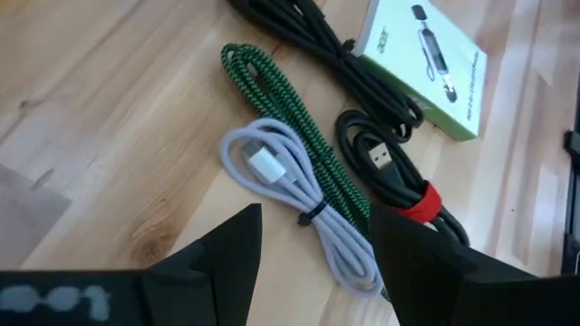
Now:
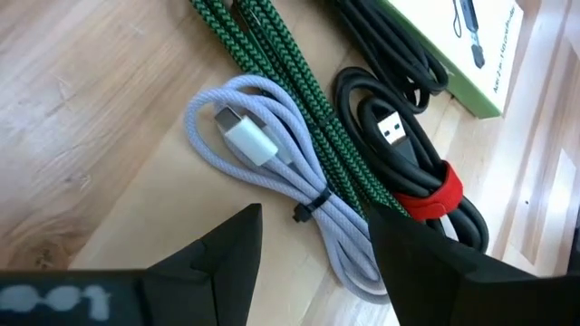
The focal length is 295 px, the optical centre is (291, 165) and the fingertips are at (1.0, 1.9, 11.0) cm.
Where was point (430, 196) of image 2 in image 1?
[412, 207]
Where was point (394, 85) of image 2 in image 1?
[383, 122]
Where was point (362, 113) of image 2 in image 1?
[356, 144]
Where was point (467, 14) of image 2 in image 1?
[437, 62]
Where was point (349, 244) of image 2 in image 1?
[342, 246]
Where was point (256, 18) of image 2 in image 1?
[273, 84]
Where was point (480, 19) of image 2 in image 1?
[449, 65]
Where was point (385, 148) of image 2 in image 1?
[374, 170]
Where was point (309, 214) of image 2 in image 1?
[309, 220]
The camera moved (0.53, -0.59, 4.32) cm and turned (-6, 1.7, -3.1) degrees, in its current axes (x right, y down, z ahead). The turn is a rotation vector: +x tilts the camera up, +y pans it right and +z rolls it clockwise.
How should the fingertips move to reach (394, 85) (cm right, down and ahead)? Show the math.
Match in image 1: (383, 122)
Lens distortion: small
Without the rotation = (383, 122) rotated by (6, -1.7, 3.1) degrees = (378, 95)
Disparity in x = 378 - 394 = -16 px
Pixels from centre = 378 - 291 = 87 px
Depth = (focal length * move right - pixels from centre * move ahead) / disparity = (295 * 0.53 - 87 * 4.32) / (-16) = (156.35 - 375.84) / (-16) = -219.49 / (-16) = 13.7 cm
Right of the camera = (x - centre x) * depth / focal length = (394 - 291) * 13.7 / 295 = 4.8 cm
Down from the camera = (y - centre y) * depth / focal length = (85 - 165) * 13.7 / 295 = -3.7 cm
Offset = (right, down, depth) - fingertips = (4.8, -3.7, 13.7) - (1.0, 1.9, 11.0) = (3.8, -5.6, 2.7) cm
Between the fingers? no
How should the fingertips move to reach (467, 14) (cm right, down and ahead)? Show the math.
Match in image 1: (437, 62)
Lens distortion: small
Without the rotation = (437, 62) rotated by (6, -1.7, 3.1) degrees = (438, 36)
Disparity in x = 438 - 467 = -29 px
Pixels from centre = 438 - 291 = 147 px
Depth = (focal length * move right - pixels from centre * move ahead) / disparity = (295 * 0.53 - 147 * 4.32) / (-29) = (156.35 - 635.04) / (-29) = -478.69 / (-29) = 16.5 cm
Right of the camera ≈ 10.0 cm
Down from the camera ≈ -8.6 cm
Offset = (right, down, depth) - fingertips = (10.0, -8.6, 16.5) - (1.0, 1.9, 11.0) = (9.0, -10.5, 5.5) cm
Between the fingers? no
